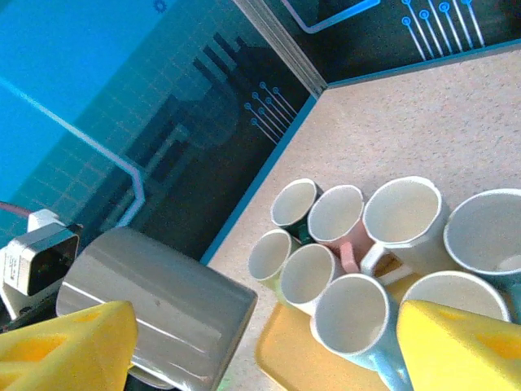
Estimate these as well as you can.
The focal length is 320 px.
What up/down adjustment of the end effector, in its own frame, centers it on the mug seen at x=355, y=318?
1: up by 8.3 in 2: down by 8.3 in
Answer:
2
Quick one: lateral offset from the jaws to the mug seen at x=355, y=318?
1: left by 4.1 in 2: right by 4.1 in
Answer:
2
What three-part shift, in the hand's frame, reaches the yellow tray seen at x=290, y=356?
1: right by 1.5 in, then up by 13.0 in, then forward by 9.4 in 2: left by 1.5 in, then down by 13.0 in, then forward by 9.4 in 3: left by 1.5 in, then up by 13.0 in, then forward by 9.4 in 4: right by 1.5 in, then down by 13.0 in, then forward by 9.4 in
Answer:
4
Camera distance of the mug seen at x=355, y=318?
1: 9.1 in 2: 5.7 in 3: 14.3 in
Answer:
3
